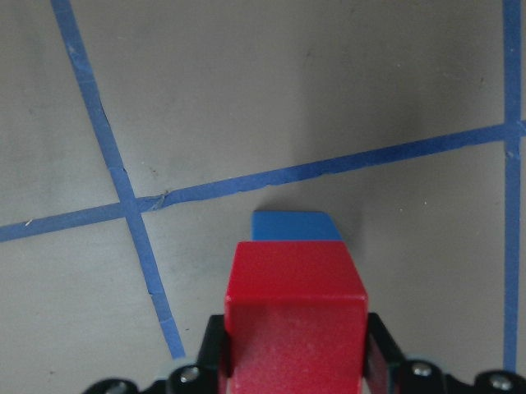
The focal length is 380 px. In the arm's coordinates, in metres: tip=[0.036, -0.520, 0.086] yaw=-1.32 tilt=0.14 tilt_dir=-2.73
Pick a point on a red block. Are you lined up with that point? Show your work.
Red block: pixel (297, 299)
Going straight down, the gripper lands at: (292, 334)
Gap right in the image ≈ 0.000 m
Gap up in the image ≈ 0.026 m
Image right, in the arm's axes = (cos(yaw), sin(yaw)) = (cos(-1.32), sin(-1.32)) = (0.248, -0.969)
Image up, in the arm's axes = (-sin(yaw), cos(yaw)) = (0.969, 0.248)
Move = gap right × image right + gap up × image up = 0.000 × (0.248, -0.969) + 0.026 × (0.969, 0.248) = (0.025, 0.006) m
Goal = tip + move = (0.036, -0.520) + (0.025, 0.006) = (0.061, -0.514) m
Distance to move = √(0.025² + 0.006²) = 0.026 m
Lined up (within 0.02 m)? 0.026 ≥ 0.02, so no
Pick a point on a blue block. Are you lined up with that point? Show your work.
Blue block: pixel (271, 225)
Going straight down, the gripper lands at: (292, 334)
Gap right in the image ≈ -0.006 m
Gap up in the image ≈ 0.026 m
Image right, in the arm's axes = (cos(yaw), sin(yaw)) = (cos(-1.32), sin(-1.32)) = (0.248, -0.969)
Image up, in the arm's axes = (-sin(yaw), cos(yaw)) = (0.969, 0.248)
Move = gap right × image right + gap up × image up = -0.006 × (0.248, -0.969) + 0.026 × (0.969, 0.248) = (0.024, 0.012) m
Goal = tip + move = (0.036, -0.520) + (0.024, 0.012) = (0.060, -0.508) m
Distance to move = √(0.024² + 0.012²) = 0.027 m
Lined up (within 0.02 m)? 0.027 ≥ 0.02, so no
